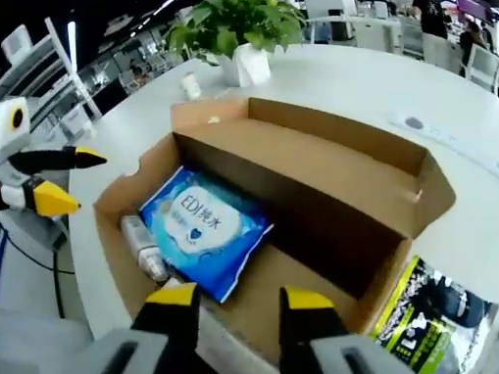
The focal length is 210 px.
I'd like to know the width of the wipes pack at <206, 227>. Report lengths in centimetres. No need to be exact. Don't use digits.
Eleven centimetres.

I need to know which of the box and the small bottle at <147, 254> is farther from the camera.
The small bottle.

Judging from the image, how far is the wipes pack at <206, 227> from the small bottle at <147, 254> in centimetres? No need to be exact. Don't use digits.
Seven centimetres.

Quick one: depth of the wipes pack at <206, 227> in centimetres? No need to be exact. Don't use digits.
Twenty-two centimetres.

